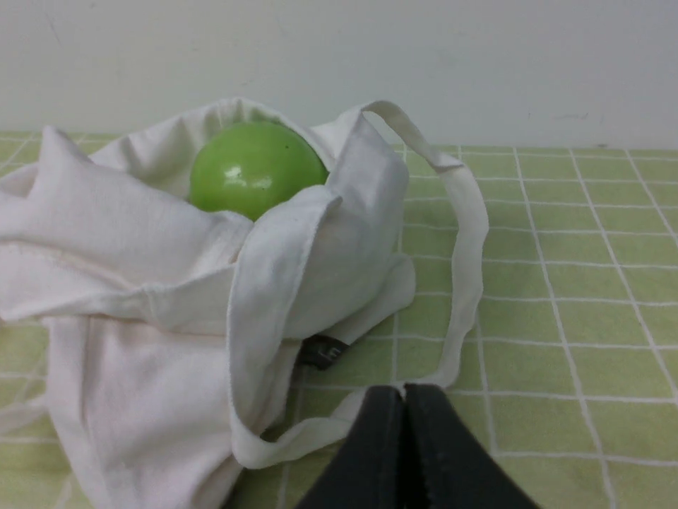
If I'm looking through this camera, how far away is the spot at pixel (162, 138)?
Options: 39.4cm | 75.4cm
39.4cm
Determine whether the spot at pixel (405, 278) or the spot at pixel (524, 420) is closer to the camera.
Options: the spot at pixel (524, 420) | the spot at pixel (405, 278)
the spot at pixel (524, 420)
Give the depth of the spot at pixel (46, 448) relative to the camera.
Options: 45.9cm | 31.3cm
31.3cm
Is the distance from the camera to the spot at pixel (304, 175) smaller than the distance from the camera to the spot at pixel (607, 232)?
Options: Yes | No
Yes
